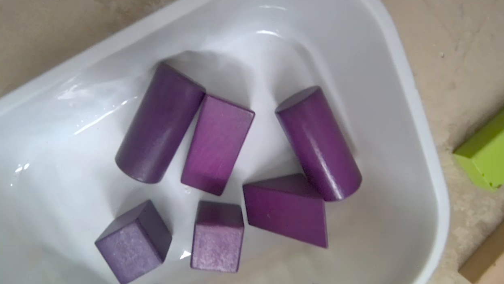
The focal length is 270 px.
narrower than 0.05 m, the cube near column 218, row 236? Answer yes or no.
Yes

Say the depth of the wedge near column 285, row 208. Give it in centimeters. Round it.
Around 16 cm

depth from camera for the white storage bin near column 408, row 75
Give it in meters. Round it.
Around 0.11 m

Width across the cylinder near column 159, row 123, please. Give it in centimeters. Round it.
Around 3 cm

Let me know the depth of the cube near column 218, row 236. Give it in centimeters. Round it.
Around 16 cm

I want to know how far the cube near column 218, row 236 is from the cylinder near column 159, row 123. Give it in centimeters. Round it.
Around 7 cm

